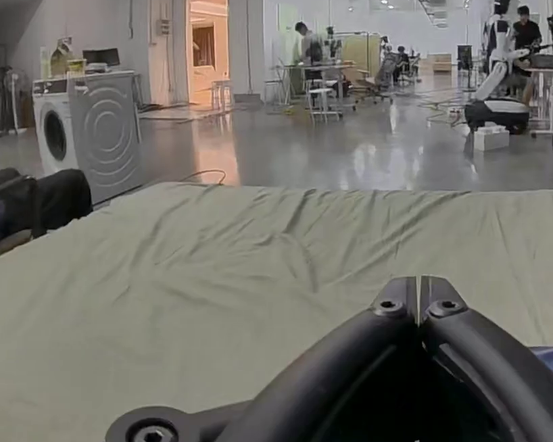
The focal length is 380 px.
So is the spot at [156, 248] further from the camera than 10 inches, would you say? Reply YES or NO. YES.
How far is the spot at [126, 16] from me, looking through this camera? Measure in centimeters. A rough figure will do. The spot at [126, 16] sits about 667 centimeters away.
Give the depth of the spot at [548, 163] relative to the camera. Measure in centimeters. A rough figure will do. 243 centimeters from the camera.
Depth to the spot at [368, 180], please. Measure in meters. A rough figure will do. Close to 2.84 meters.
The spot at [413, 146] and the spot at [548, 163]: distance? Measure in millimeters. About 1420 millimeters.
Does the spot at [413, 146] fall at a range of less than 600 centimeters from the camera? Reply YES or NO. YES.
